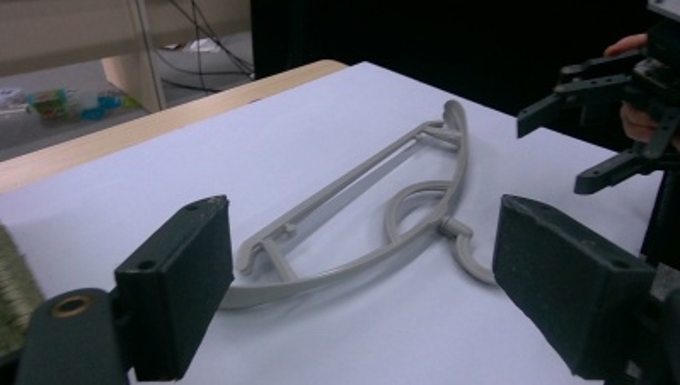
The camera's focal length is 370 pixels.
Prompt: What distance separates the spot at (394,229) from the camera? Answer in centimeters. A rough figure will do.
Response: Roughly 35 cm from the viewpoint.

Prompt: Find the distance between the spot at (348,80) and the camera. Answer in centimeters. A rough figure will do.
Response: The depth is 64 cm.

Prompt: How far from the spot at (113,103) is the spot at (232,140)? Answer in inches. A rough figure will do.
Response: Just about 66 in.

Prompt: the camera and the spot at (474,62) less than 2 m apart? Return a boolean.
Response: true

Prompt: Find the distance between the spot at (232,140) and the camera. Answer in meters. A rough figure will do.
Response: Depth: 0.46 m.

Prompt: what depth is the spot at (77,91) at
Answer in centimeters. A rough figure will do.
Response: 180 cm from the camera.

